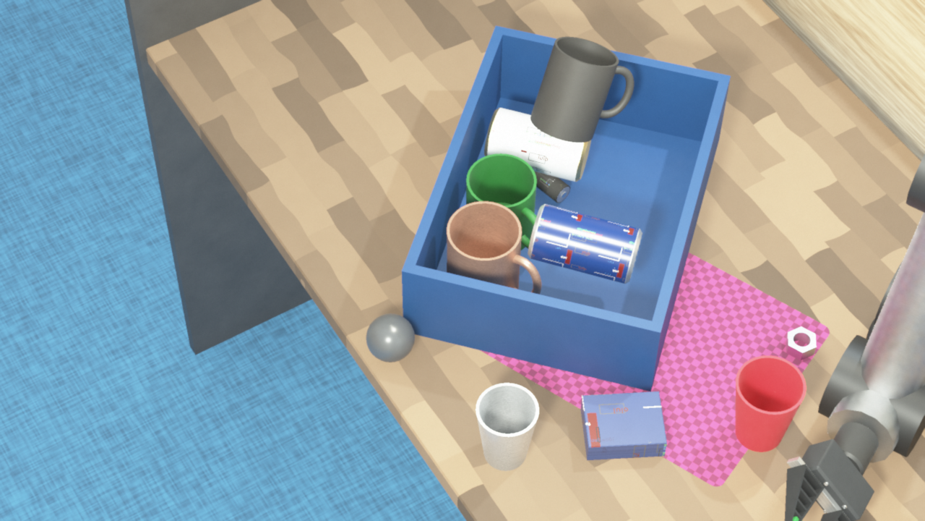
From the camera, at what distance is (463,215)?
2.197 meters

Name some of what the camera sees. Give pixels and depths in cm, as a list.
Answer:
- mug (488, 240): 224.7 cm

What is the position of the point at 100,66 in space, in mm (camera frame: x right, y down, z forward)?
(-663, -354, 3443)

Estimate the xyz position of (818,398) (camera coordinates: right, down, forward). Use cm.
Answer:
(41.2, 15.9, 217.1)

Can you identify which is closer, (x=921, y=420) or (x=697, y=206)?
(x=921, y=420)

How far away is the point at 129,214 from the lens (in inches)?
127.42

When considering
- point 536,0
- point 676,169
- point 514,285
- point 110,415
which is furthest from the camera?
point 110,415

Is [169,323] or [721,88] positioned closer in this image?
[721,88]

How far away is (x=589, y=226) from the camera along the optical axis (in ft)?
7.074

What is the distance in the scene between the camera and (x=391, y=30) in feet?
8.262

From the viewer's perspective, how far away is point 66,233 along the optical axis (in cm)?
321.1

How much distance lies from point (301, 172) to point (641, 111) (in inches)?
17.23

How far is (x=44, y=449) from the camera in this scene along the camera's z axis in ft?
9.689

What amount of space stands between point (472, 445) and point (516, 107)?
0.511 metres

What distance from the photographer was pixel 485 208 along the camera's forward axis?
86.54 inches

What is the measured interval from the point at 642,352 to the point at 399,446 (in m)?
0.916

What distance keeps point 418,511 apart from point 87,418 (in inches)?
21.87

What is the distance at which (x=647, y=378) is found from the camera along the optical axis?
7.073 ft
